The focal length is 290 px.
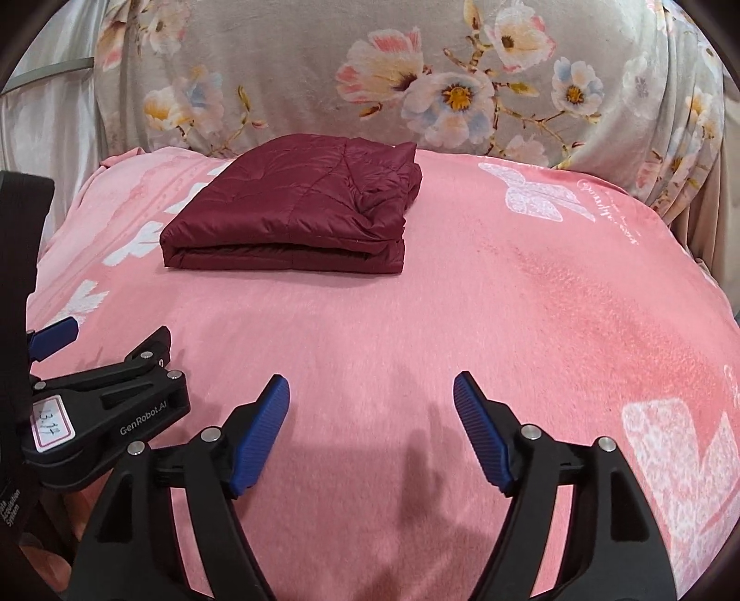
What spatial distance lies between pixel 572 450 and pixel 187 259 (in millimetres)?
314

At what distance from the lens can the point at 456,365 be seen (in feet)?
0.56

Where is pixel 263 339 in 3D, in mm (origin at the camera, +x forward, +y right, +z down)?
(185, -73, 27)

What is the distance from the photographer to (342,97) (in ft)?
1.58

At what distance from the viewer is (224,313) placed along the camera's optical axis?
0.664 ft

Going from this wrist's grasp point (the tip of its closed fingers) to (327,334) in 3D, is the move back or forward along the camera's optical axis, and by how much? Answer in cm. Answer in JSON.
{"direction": "forward", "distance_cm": 6.1}

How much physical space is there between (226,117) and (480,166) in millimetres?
602

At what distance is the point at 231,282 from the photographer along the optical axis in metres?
0.23

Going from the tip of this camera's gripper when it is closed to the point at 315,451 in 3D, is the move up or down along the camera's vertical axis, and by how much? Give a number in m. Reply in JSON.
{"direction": "down", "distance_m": 0.040}

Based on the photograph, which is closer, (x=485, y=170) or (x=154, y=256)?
(x=154, y=256)

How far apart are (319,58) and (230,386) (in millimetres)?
589

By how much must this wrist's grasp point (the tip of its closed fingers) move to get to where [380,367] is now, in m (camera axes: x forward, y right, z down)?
(0.041, 0.005, 0.005)

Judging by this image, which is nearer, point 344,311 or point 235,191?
point 344,311

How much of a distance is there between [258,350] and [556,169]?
73.9cm

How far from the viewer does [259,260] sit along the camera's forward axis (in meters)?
0.24

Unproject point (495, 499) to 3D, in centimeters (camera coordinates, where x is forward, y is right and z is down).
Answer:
(10.1, 6.0, 9.6)

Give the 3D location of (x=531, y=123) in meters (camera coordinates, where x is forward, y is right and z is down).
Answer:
(0.487, 0.375, -0.409)

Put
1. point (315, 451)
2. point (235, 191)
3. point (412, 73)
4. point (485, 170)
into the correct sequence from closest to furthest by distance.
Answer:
1. point (315, 451)
2. point (235, 191)
3. point (412, 73)
4. point (485, 170)

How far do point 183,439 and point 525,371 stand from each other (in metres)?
0.22

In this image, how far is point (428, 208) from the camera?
365 mm

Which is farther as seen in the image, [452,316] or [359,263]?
[359,263]

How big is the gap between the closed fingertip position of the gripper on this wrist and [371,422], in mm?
31

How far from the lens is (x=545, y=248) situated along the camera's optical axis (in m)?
0.30

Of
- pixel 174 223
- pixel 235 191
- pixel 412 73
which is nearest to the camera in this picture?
pixel 174 223

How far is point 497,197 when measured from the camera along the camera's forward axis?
0.41m

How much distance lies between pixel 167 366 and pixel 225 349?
4.8 cm

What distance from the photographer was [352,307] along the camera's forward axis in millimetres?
212
